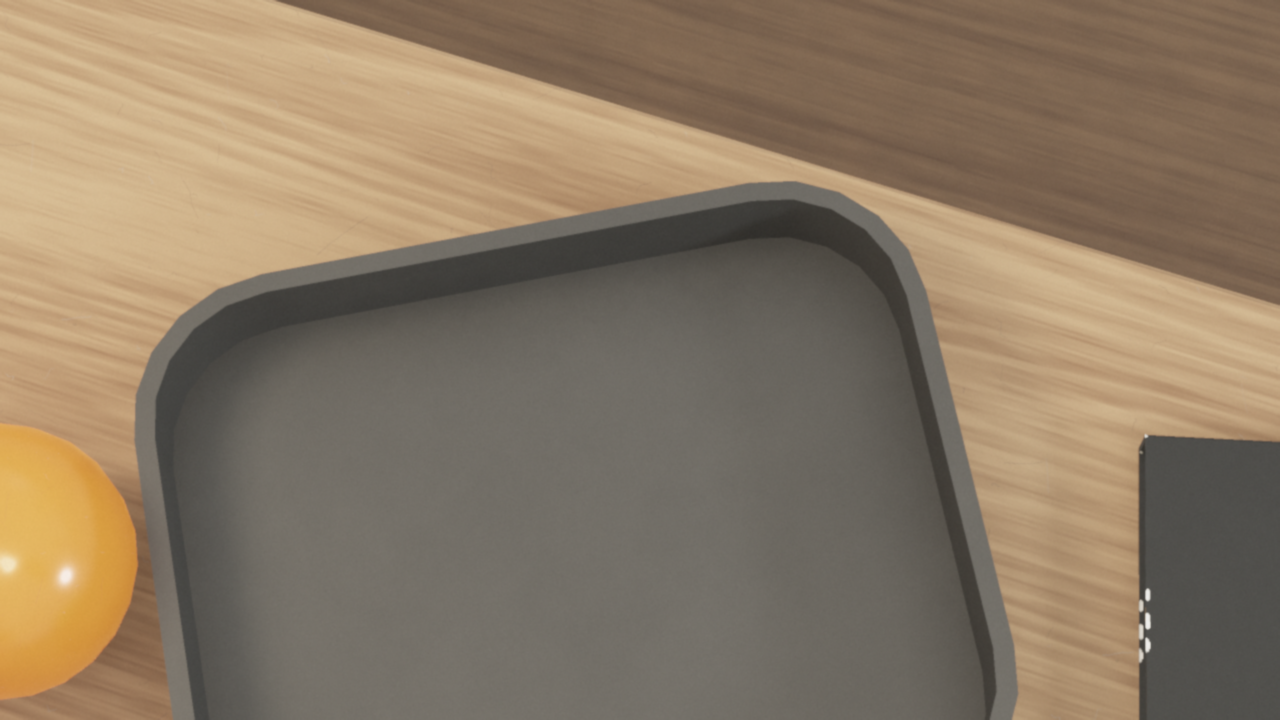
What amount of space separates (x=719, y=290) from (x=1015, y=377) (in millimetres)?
92

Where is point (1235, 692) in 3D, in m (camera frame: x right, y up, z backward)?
(0.167, -0.093, -0.759)

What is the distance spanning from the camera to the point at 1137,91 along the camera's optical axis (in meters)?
1.82

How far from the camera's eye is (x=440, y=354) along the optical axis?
31.82 inches

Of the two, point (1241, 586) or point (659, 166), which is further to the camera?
point (659, 166)

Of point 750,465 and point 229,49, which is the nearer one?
point 750,465

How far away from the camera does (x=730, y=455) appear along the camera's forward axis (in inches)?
31.34

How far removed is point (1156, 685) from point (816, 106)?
109.3cm

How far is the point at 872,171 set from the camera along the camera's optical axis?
180.5cm

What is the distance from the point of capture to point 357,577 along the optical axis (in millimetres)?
785

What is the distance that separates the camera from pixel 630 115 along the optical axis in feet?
2.75

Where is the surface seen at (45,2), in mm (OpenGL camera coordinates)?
(-187, 113, -853)

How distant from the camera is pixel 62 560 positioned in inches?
28.60

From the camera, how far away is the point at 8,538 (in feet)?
2.37

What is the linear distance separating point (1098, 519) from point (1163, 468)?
2.5 cm

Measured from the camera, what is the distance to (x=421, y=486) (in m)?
0.79

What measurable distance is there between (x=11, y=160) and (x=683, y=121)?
1.01 metres

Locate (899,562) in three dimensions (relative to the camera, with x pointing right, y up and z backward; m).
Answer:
(0.075, -0.059, -0.784)

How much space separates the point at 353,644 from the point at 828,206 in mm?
187

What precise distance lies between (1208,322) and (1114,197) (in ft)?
3.28
